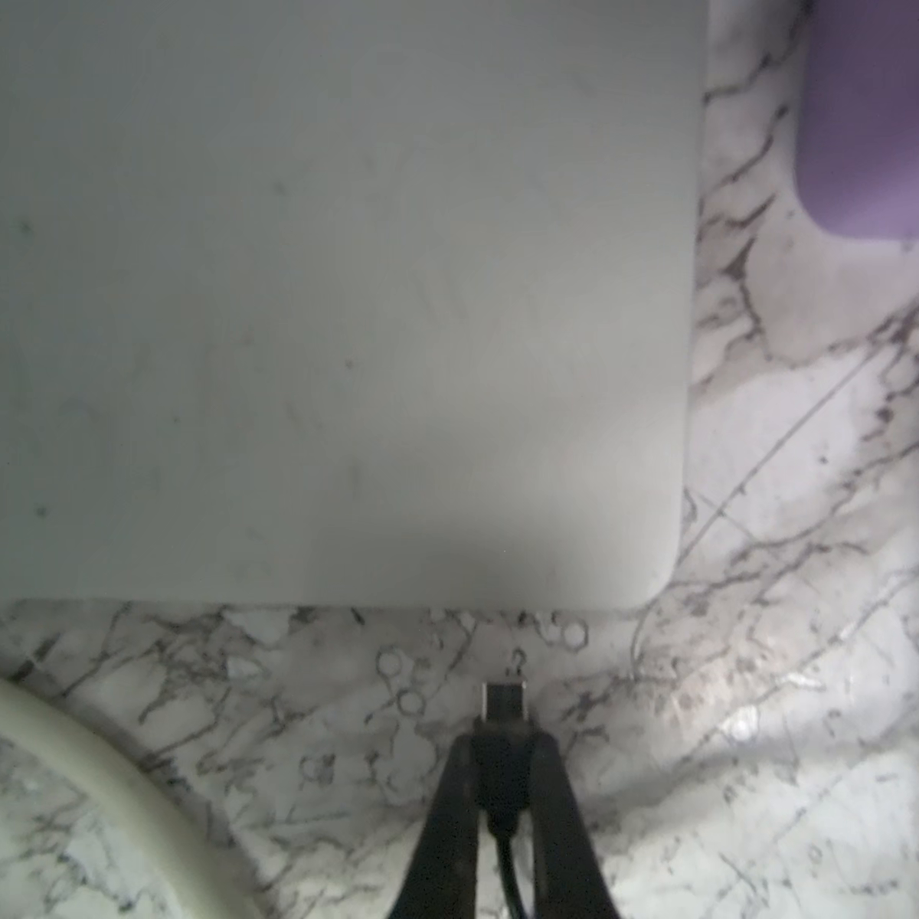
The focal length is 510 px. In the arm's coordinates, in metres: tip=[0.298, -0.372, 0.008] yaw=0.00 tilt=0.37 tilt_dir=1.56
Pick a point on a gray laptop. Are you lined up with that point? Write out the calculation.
Gray laptop: pixel (217, 295)
Spot straight below the gripper: (489, 758)
Error right in the image ≈ -0.039 m
Error up in the image ≈ 0.075 m
Image right, in the arm's axes = (cos(yaw), sin(yaw)) = (cos(0.00), sin(0.00)) = (1.000, 0.000)
Image up, in the arm's axes = (-sin(yaw), cos(yaw)) = (0.000, 1.000)
Move = error right × image right + error up × image up = -0.039 × (1.000, 0.000) + 0.075 × (0.000, 1.000) = (-0.039, 0.075) m
Target = tip + move = (0.298, -0.372) + (-0.039, 0.075) = (0.259, -0.297) m
Distance to move = √((-0.039)² + 0.075²) = 0.085 m
Lined up (within 0.02 m)? 0.085 ≥ 0.02, so no
